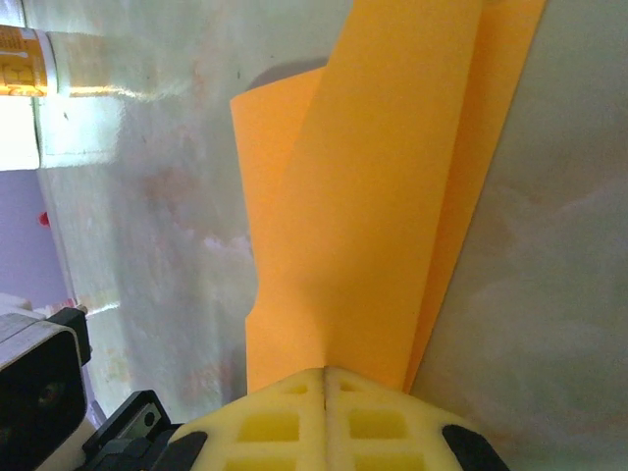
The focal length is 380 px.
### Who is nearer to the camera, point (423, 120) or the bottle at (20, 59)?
I'd say point (423, 120).

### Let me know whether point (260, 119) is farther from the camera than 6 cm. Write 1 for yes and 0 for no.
1

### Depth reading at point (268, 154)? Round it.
Looks like 10 cm.

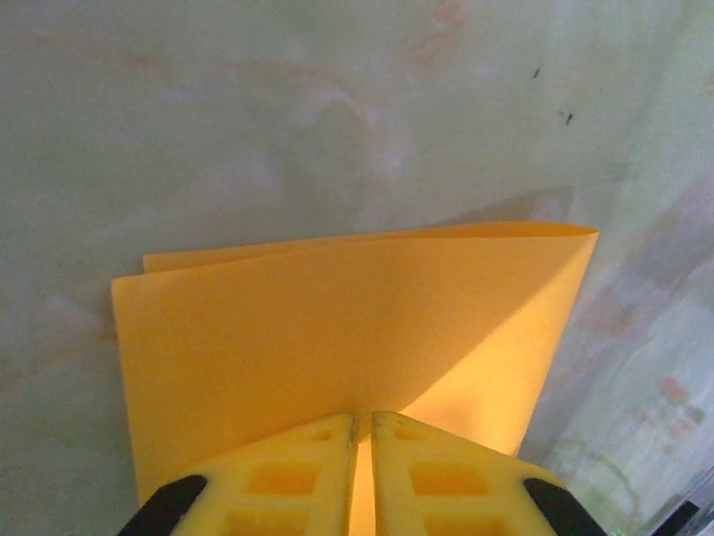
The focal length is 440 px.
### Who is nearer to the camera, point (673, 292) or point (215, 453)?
I'd say point (215, 453).

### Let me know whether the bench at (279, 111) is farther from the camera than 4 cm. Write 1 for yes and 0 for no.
1

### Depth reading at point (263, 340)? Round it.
Looks like 7 cm.

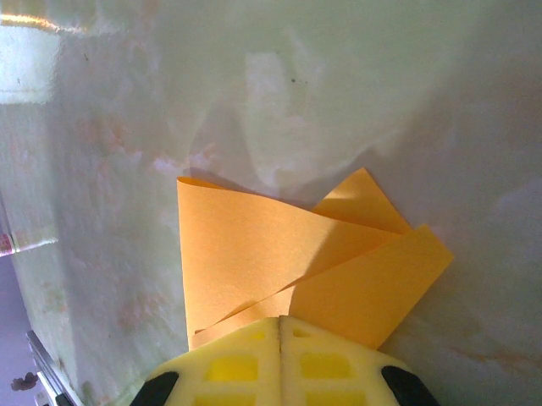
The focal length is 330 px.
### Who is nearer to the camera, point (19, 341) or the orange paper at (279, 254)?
I'd say the orange paper at (279, 254).

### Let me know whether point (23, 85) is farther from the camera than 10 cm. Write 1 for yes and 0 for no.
1

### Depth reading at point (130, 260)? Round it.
Looks like 17 cm.

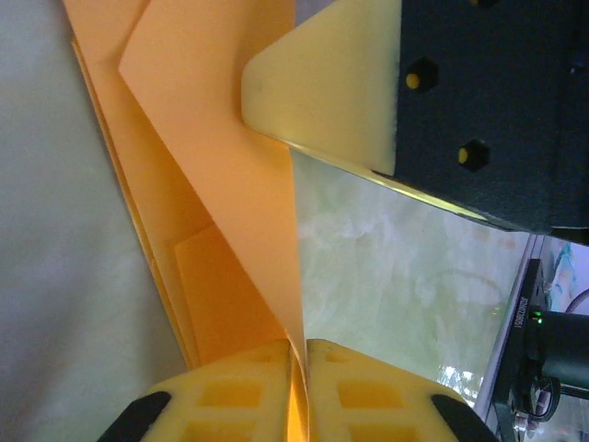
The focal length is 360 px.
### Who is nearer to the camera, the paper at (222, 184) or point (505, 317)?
I'd say the paper at (222, 184).

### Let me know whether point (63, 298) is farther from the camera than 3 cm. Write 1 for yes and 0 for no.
1

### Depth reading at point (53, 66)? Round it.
Looks like 6 cm.

